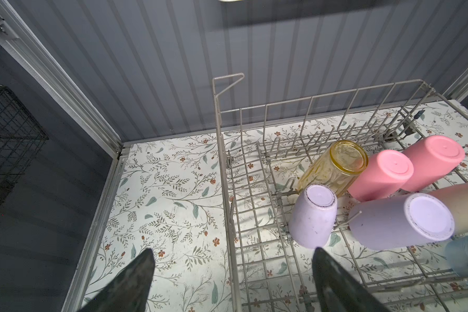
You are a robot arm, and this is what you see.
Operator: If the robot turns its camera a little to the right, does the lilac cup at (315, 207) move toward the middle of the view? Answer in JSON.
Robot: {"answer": "yes"}
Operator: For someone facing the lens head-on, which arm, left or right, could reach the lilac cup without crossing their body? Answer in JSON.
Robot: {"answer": "left"}
